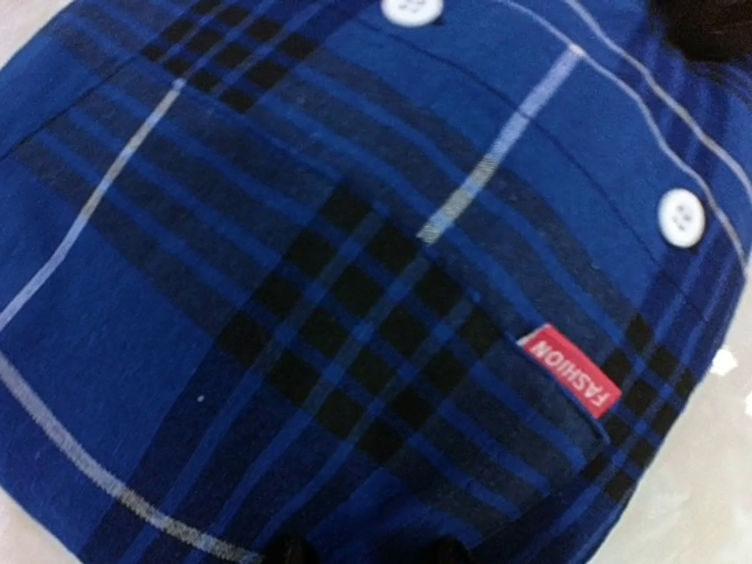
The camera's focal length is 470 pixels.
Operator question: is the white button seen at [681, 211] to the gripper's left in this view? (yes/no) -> no
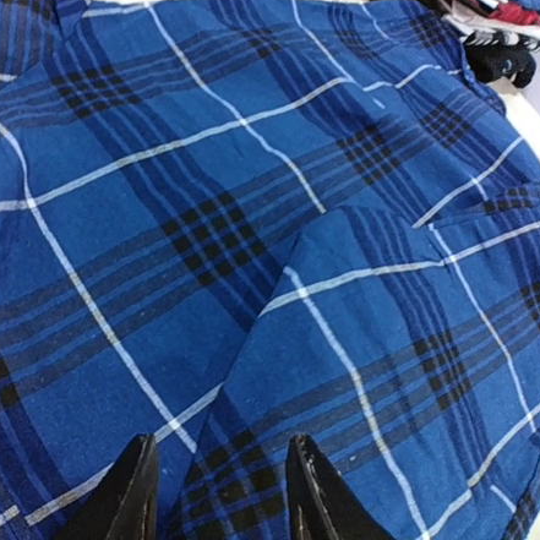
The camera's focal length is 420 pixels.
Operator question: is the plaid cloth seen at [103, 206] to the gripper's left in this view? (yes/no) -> yes
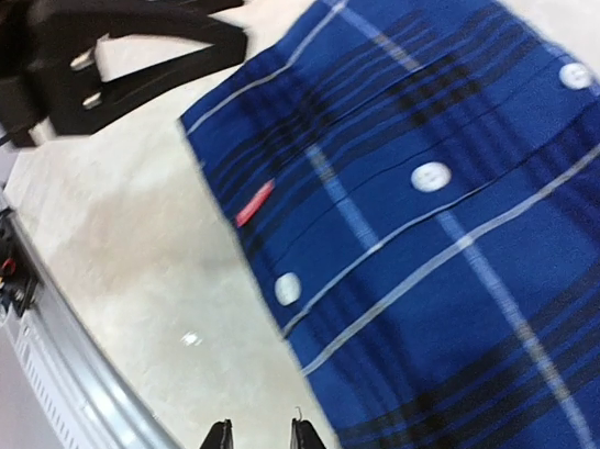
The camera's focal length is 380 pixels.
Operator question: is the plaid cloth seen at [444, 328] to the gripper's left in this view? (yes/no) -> no
